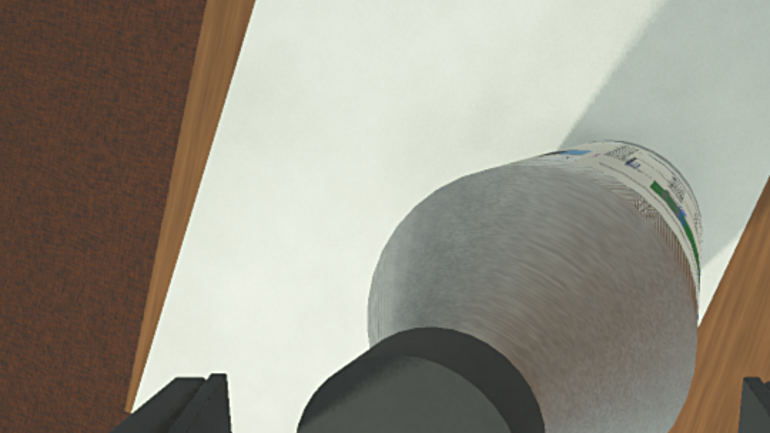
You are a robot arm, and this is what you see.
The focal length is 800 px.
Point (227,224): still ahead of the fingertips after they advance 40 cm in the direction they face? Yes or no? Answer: No
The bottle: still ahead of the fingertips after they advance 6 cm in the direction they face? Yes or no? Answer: No
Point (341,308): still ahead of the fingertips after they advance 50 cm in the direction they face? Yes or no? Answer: No
